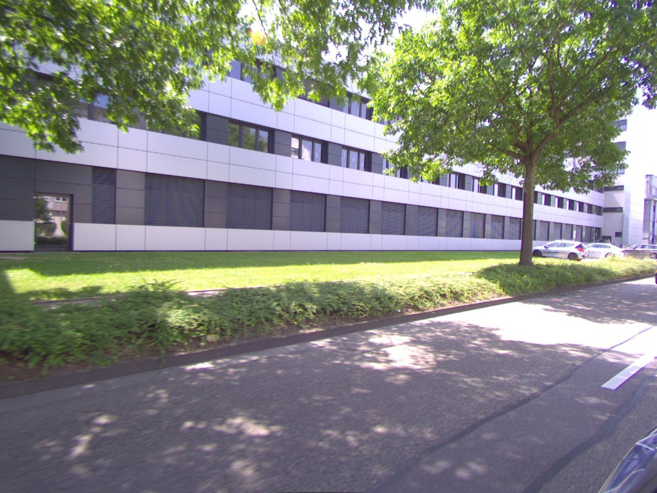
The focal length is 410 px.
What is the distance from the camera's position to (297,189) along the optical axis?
75.5 feet

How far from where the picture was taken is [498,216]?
131ft

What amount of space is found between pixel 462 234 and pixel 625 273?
58.1 ft

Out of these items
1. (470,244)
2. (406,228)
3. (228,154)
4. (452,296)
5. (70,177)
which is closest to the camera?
(452,296)

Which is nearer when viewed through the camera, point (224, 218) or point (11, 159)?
point (11, 159)

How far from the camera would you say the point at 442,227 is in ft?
109

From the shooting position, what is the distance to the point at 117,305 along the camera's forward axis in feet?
17.0

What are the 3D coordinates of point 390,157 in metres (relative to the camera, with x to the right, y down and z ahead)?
(2.40, -3.33, 15.86)

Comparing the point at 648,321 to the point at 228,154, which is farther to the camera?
the point at 228,154

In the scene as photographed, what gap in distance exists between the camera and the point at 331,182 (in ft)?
81.1

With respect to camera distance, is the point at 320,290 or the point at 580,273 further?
the point at 580,273

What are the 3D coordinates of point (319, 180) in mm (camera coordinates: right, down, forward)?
(-552, -3718, 24057)

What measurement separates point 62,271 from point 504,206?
3833cm

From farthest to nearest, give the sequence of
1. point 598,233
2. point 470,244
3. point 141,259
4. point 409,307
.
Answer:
1. point 598,233
2. point 470,244
3. point 141,259
4. point 409,307

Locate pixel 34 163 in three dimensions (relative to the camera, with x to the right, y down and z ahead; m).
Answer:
(-10.98, -2.99, 14.99)

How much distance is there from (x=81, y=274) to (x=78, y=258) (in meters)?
3.90

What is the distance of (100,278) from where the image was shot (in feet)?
32.9

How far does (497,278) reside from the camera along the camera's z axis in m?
11.5

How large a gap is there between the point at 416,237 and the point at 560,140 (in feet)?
53.4

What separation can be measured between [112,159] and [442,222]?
24.6 meters

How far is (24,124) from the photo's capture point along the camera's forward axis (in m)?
9.29

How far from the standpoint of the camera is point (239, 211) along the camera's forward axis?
20981mm

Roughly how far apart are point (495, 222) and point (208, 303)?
125 ft
